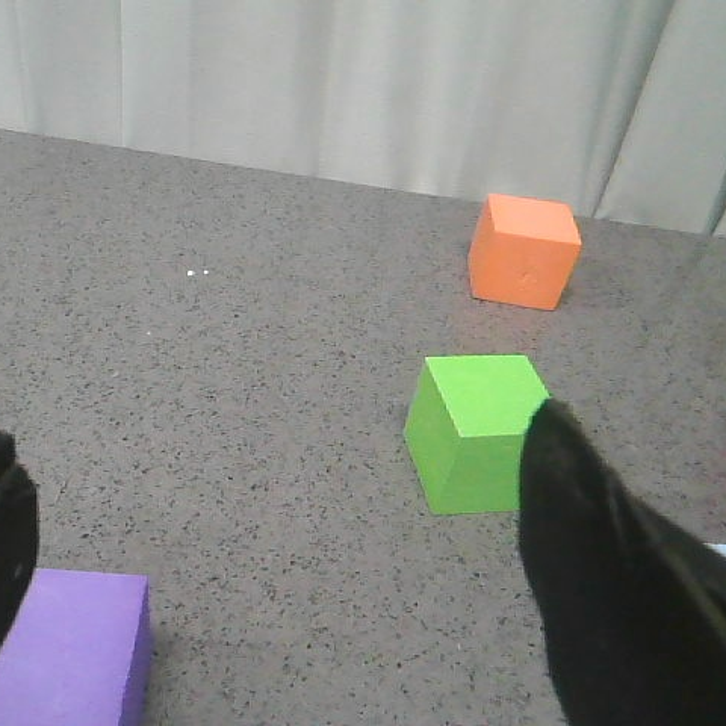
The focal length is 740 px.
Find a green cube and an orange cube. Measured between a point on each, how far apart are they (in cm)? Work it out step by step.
Green cube: at (474, 404), depth ≈ 38.4 cm
Orange cube: at (525, 248), depth ≈ 53.4 cm
Gap in the image plane ≈ 12.1 cm
Depth gap = 53.4 - 38.4 = 15.0 cm
Distance = √(gap in the image plane² + depth gap²) = √(12.1² + 15.0²) = 19.3 cm
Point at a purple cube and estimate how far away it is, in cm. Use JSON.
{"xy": [71, 666], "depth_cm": 26.1}
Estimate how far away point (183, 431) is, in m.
0.43
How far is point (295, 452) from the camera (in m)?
0.43
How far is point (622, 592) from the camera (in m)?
0.08
